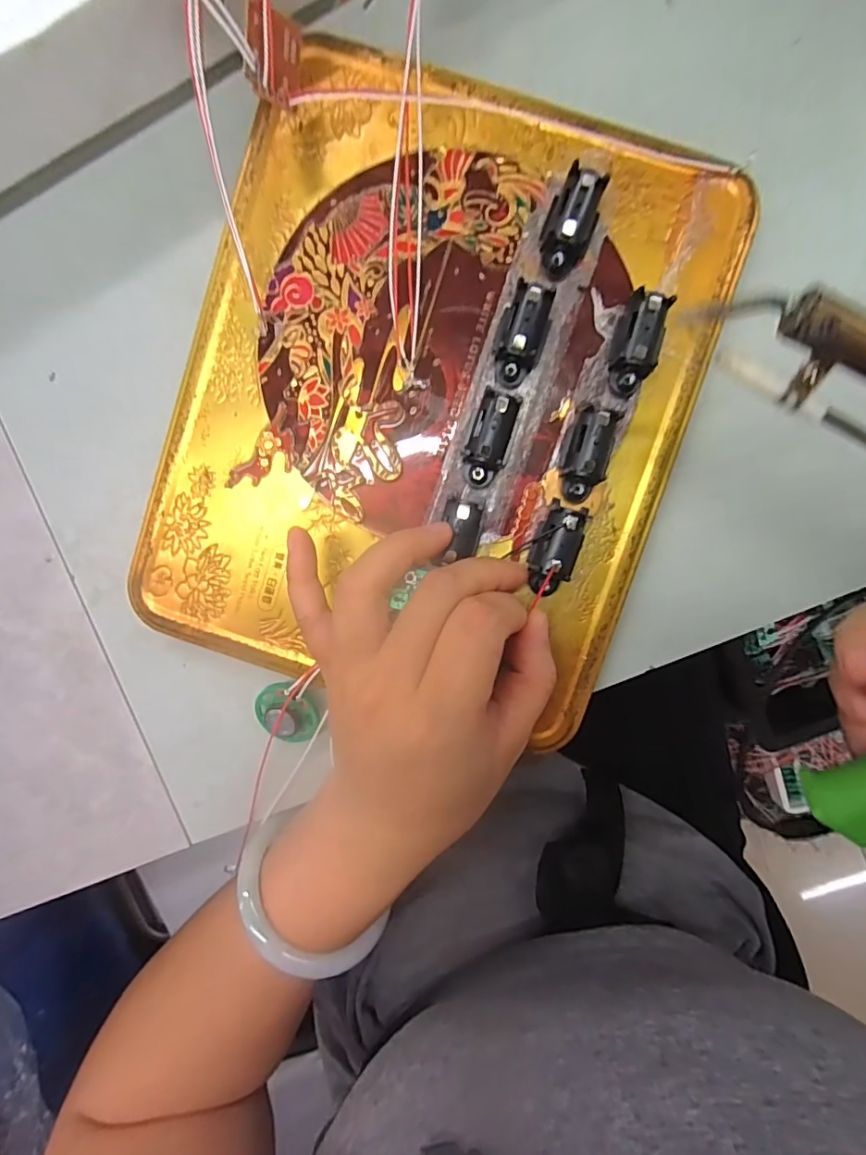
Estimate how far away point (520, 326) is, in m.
0.190
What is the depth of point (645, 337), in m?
0.189
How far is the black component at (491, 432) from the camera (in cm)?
20.0
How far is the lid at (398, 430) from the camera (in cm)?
20.4
